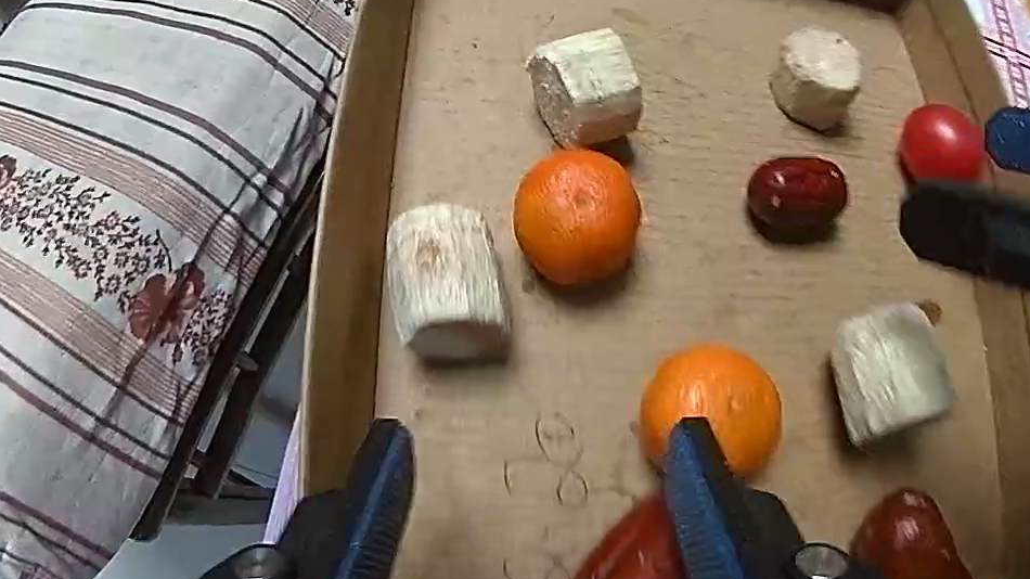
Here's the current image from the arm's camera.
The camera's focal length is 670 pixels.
- Please check if the orange at (574, 210)'s width goes beyond 5 cm.
- No
- How far into the scene is the orange at (574, 210), counting from the camera?
- 15.6 cm
- What's the 3D distance the orange at (574, 210) to the smooth red tomato at (941, 141)?
- 13.1 cm
